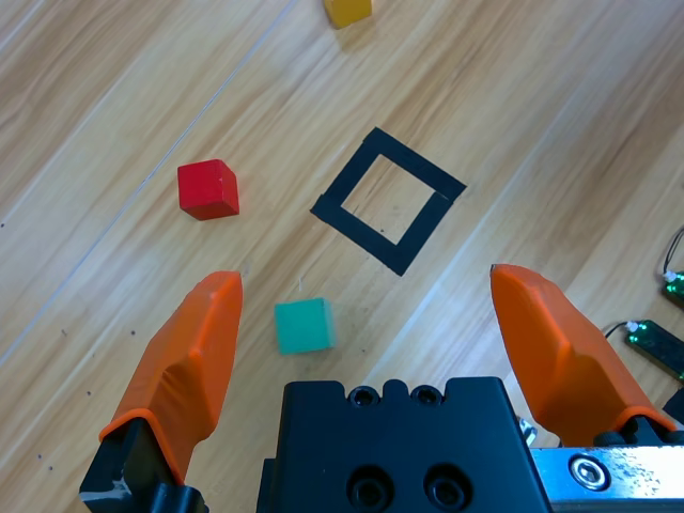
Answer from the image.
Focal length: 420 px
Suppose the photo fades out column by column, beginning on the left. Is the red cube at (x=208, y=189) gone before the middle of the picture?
yes
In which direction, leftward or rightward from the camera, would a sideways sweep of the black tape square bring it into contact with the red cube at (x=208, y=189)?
leftward
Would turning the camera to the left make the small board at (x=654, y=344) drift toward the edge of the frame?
yes
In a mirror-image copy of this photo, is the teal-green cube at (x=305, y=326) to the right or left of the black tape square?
right
